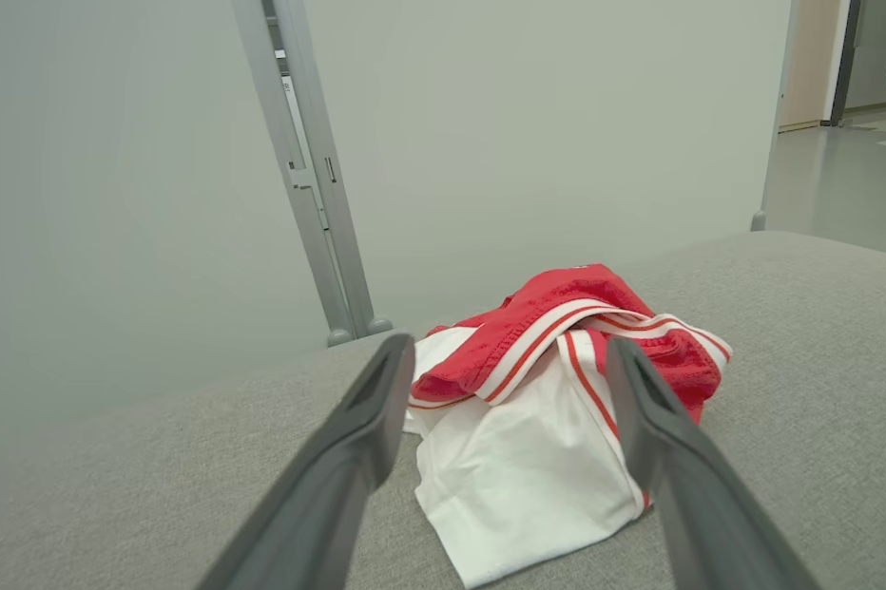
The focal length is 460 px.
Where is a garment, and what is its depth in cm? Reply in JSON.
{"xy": [527, 492], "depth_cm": 23.4}
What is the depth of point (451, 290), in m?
0.83
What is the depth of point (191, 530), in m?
0.26
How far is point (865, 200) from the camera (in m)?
2.07
